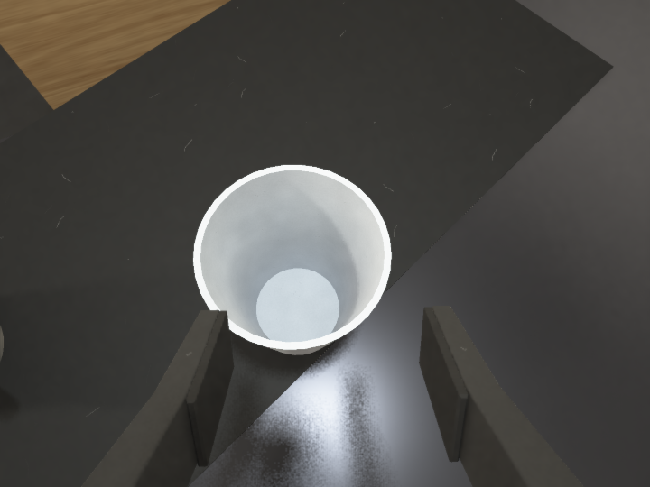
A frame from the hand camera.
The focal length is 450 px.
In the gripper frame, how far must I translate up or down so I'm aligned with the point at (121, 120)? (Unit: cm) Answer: Roughly 1.7 cm up.
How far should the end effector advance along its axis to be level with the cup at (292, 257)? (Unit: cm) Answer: I'd say 16.4 cm.
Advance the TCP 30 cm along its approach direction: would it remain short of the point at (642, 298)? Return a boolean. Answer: false
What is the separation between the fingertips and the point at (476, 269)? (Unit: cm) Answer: I estimate 22.5 cm.
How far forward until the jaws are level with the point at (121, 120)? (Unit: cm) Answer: Approx. 26.3 cm.
